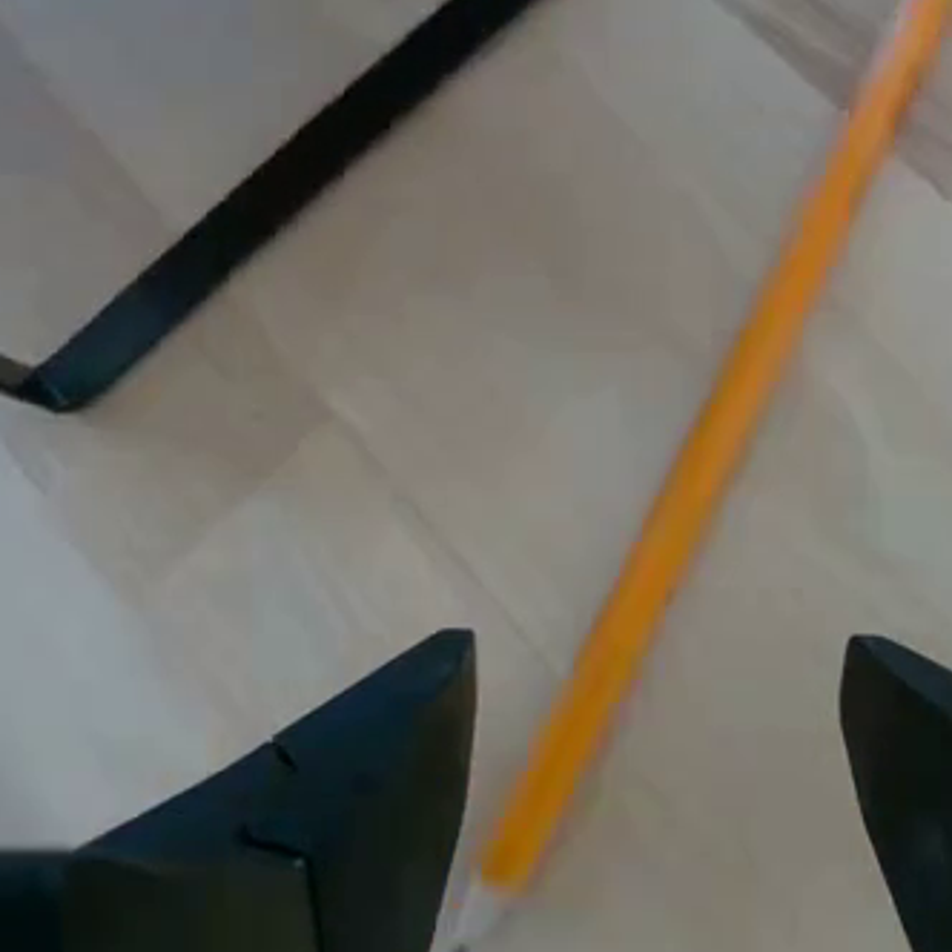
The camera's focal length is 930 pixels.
1. Should the arm shift up or down, in the image from its camera, to be aimed at the orange pencil?
up
2. The orange pencil, left of the hand or right of it?
right
3. If the hand keeps moving straight where it points, how far until the fingertips are level with the orange pencil?
around 42 mm
